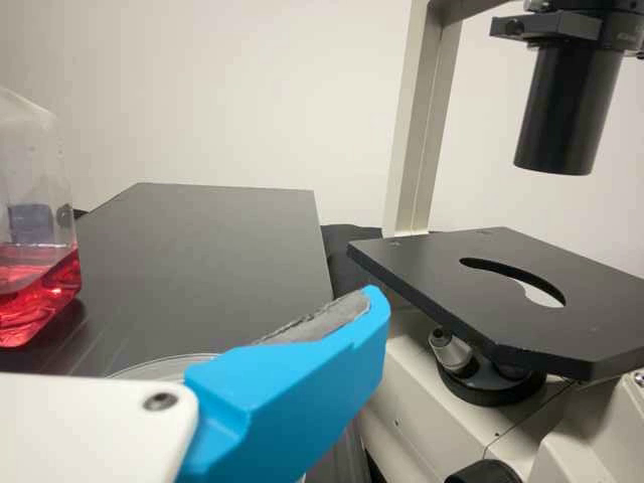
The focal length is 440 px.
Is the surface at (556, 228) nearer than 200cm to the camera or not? Yes.
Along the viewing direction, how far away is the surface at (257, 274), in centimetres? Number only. 35
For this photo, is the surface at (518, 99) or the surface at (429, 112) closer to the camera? surface at (429, 112)
